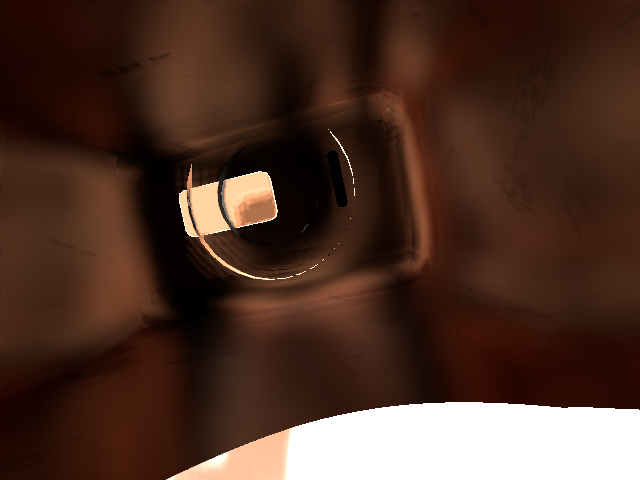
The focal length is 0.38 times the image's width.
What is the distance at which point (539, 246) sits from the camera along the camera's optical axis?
24 millimetres

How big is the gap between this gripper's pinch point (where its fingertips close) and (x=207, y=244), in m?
0.10

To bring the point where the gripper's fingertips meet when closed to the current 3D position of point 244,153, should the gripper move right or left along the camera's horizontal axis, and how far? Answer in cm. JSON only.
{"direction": "left", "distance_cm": 2.1}

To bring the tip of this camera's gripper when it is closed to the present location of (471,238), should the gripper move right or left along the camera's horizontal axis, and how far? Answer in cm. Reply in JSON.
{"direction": "right", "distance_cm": 1.9}

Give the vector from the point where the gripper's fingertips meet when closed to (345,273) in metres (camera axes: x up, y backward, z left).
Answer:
(-0.002, 0.099, -0.003)

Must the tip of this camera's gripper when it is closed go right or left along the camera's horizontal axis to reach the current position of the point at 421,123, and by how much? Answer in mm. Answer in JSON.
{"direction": "right", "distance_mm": 16}

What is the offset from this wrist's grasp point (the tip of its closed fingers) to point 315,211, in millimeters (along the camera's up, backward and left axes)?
(12, 98, 4)

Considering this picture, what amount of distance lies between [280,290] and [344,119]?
0.136ft

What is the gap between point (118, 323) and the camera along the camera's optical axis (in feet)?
0.17

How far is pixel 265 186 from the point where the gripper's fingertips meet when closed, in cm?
10.0

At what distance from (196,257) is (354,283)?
4.0 centimetres

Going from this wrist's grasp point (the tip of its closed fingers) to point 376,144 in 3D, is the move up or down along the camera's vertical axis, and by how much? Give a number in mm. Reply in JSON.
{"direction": "up", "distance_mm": 27}

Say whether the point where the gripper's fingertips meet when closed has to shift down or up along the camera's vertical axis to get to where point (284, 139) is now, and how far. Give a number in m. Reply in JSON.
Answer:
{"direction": "up", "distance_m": 0.029}

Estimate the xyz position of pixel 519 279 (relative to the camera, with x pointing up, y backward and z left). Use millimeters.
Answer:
(-4, -26, -20)

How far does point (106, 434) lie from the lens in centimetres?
2.0

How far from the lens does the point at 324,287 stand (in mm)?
58

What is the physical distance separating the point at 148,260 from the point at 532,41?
0.08m

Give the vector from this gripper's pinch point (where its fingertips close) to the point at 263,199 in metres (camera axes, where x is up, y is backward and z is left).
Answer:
(0.015, 0.097, 0.016)

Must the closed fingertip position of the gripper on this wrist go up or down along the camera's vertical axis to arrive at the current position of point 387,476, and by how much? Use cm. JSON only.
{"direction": "down", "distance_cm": 2.3}

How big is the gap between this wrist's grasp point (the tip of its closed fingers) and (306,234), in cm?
9.7
